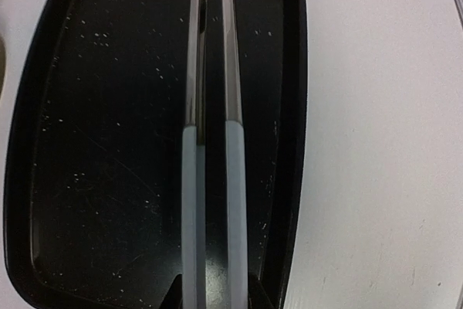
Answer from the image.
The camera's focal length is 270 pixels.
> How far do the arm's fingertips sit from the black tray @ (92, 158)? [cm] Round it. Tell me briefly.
The black tray @ (92, 158) is 16 cm away.
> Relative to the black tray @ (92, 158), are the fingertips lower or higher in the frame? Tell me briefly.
In the frame, the fingertips appear lower than the black tray @ (92, 158).
